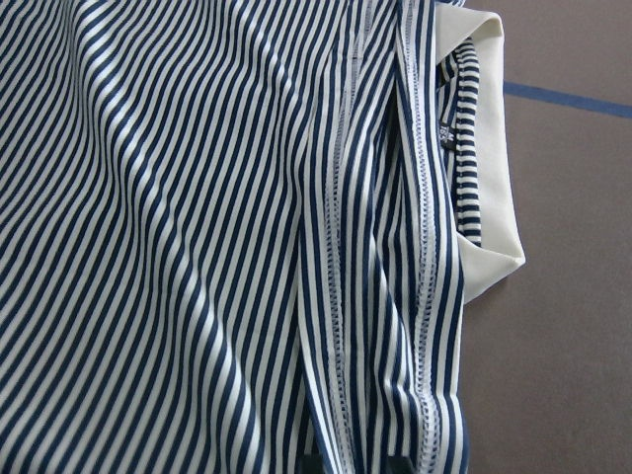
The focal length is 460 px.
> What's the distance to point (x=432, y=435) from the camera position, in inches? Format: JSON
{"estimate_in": 7.1}
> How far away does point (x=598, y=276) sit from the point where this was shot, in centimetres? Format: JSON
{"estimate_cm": 23.0}
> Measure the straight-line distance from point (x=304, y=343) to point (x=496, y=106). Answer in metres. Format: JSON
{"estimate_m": 0.173}
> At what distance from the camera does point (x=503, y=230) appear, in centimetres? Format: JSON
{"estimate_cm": 22.7}
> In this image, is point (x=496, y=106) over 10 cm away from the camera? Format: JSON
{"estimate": true}
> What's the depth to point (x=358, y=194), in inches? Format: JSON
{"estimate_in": 8.6}
